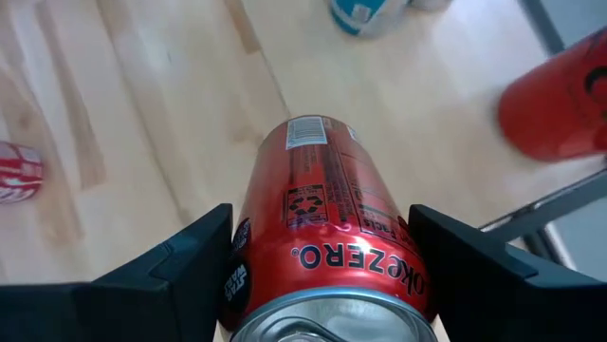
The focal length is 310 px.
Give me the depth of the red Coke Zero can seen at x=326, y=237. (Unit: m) 0.073 meters.
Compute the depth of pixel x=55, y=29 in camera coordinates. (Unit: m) 0.367 meters.
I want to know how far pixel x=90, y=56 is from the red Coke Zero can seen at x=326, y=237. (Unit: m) 0.416 meters.
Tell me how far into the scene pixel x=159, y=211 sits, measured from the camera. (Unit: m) 0.341 meters.
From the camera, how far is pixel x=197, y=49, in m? 0.372 meters.
